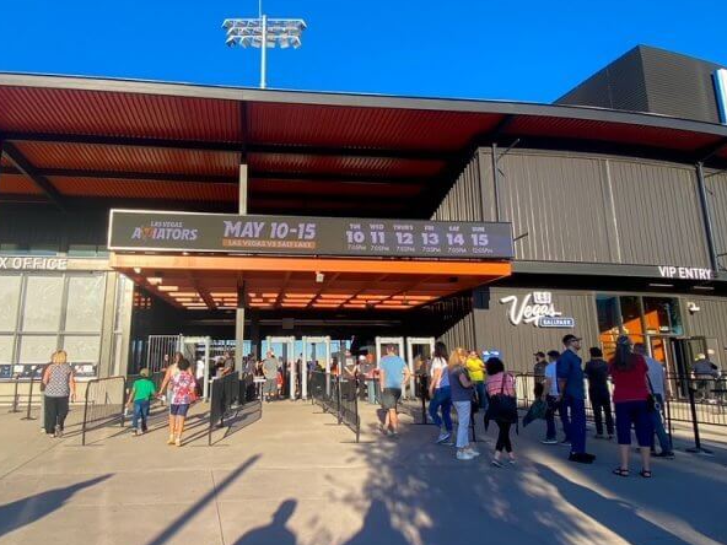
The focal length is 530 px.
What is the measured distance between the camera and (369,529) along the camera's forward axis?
5155 millimetres

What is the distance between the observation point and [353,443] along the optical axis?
9719mm

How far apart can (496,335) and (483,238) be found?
3914 millimetres

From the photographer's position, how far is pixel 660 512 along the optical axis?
5968 millimetres

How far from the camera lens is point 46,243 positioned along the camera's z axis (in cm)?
2322

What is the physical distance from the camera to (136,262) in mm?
14388

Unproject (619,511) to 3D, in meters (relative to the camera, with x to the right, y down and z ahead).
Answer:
(2.65, 2.52, 5.99)

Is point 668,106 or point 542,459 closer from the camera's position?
point 542,459

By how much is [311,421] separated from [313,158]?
1150 centimetres

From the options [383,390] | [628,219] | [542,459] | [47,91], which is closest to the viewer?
[542,459]

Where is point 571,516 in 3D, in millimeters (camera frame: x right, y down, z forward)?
(2099, 2515, 5799)

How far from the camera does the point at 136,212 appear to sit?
46.9 feet

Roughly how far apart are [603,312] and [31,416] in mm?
18839

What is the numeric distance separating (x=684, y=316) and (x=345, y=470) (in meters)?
18.2

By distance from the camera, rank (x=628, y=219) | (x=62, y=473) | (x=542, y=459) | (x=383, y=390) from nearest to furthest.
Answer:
(x=62, y=473) → (x=542, y=459) → (x=383, y=390) → (x=628, y=219)

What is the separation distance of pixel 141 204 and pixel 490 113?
1602 cm

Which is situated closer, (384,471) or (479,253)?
(384,471)

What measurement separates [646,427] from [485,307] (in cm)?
1115

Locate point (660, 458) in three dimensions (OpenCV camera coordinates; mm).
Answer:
(4613, 2945, 9059)

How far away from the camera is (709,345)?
20983 millimetres

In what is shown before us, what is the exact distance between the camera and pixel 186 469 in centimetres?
756

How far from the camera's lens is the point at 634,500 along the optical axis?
21.1ft

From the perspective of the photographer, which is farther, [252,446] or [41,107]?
[41,107]
